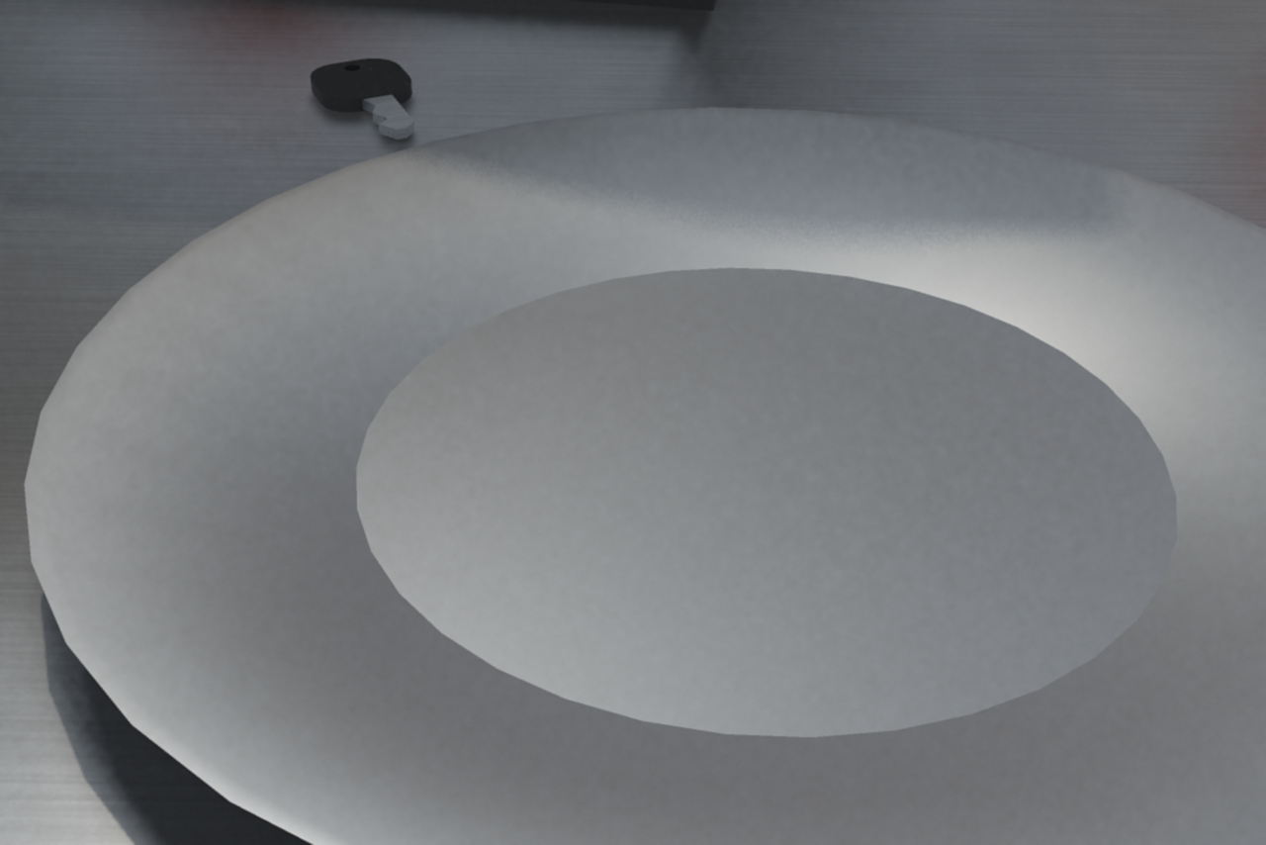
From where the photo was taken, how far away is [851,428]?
0.35 m

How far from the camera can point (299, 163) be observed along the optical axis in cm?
44.9

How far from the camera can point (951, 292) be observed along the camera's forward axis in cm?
39.2

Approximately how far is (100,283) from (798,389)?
147mm

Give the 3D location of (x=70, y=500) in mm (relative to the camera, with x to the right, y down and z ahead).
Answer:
(-89, 12, 310)

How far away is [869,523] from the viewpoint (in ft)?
1.07

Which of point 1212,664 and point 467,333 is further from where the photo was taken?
point 467,333

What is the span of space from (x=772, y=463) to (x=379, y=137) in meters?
0.17

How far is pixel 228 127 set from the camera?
0.47 meters

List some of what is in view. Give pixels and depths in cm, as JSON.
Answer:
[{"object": "plate", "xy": [686, 494], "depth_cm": 33.3}]

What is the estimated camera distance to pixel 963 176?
1.366ft

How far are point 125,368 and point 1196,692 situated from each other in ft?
0.62

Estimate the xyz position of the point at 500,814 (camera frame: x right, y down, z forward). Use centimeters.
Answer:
(-1.7, 5.1, 25.6)

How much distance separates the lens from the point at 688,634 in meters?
0.30

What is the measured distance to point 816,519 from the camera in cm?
32.7

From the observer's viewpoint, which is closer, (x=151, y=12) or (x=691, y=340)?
(x=691, y=340)

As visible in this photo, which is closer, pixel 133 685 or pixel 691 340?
pixel 133 685

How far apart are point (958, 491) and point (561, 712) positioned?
0.09m
